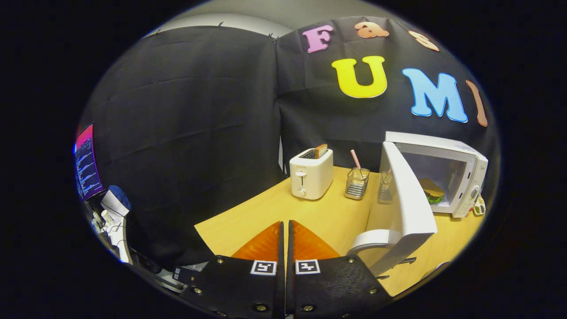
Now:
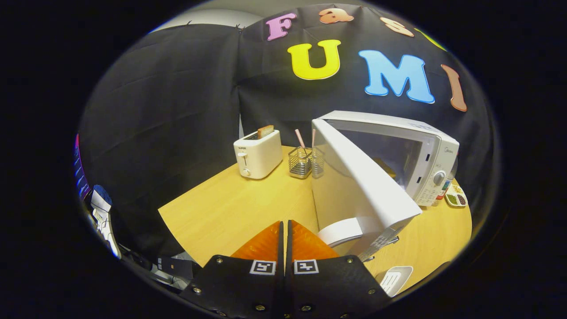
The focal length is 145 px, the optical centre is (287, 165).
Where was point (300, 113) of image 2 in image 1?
[347, 132]
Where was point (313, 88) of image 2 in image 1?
[359, 106]
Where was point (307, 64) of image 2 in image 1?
[354, 81]
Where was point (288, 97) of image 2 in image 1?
[334, 114]
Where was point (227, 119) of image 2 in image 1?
[268, 134]
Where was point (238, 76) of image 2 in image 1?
[279, 89]
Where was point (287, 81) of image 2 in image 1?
[333, 97]
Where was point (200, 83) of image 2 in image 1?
[241, 93]
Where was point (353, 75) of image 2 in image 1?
[398, 95]
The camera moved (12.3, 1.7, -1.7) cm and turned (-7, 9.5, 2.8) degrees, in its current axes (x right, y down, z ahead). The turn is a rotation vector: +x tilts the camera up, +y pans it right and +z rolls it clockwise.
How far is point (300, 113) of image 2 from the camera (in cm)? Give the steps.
Match in image 1: (347, 132)
Lens distortion: too large to triangulate
Depth by eye ≈ 77.4 cm
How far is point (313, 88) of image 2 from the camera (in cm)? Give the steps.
Match in image 1: (359, 106)
Lens distortion: too large to triangulate
Depth by eye ≈ 66.2 cm
